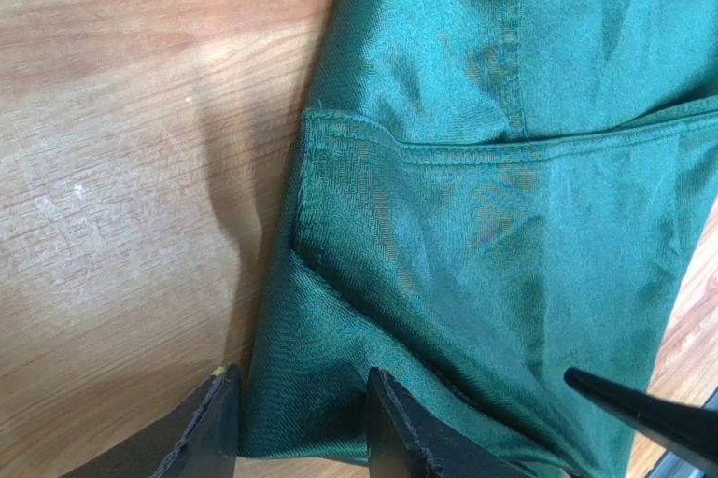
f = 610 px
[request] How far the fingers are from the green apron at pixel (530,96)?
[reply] 14.0 centimeters
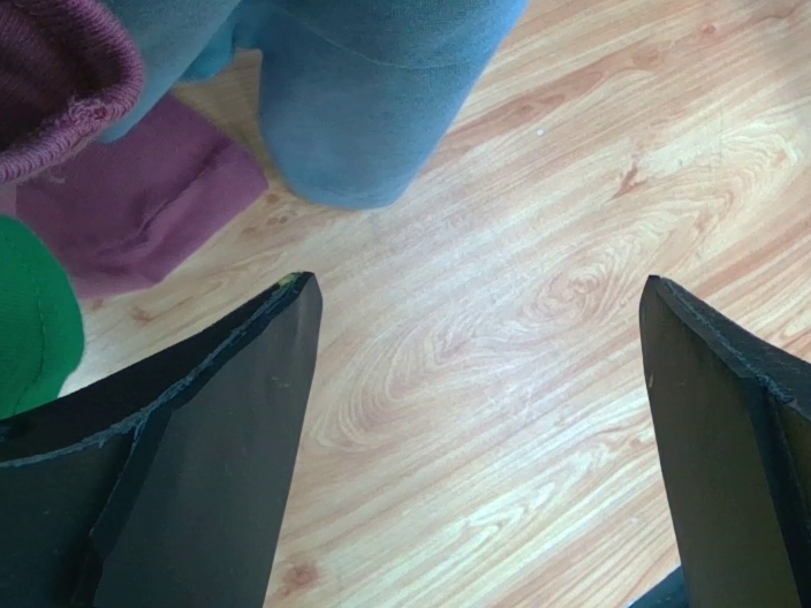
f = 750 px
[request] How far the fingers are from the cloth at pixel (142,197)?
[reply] 24.0 centimeters
